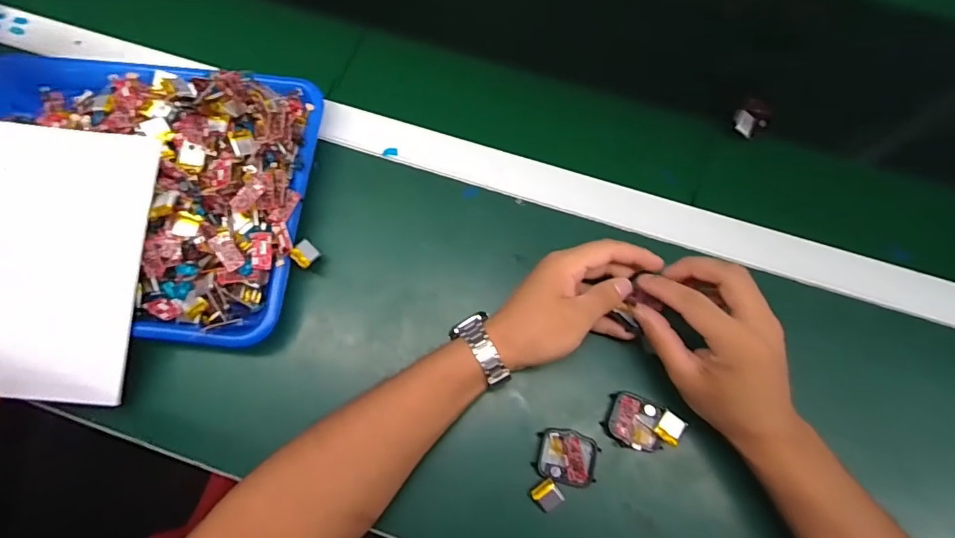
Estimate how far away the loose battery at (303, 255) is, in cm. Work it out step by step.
Edges: (294, 244), (313, 263)
Actual size ~ 2.3 cm
Size in pixels = sqrt((313 - 294)**2 + (263 - 244)**2) = 27 px
Focal length ~ 490 px
Depth = focal length * actual size / size in pixels = 490 * 2.3 / 27 = 41.7 cm
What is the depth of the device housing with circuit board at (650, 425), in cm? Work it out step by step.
Edges: (607, 411), (678, 443)
Actual size ~ 6.1 cm
Size in pixels = sqrt((678 - 607)**2 + (443 - 411)**2) = 78 px
Depth = focal length * actual size / size in pixels = 490 * 6.1 / 78 = 38.3 cm
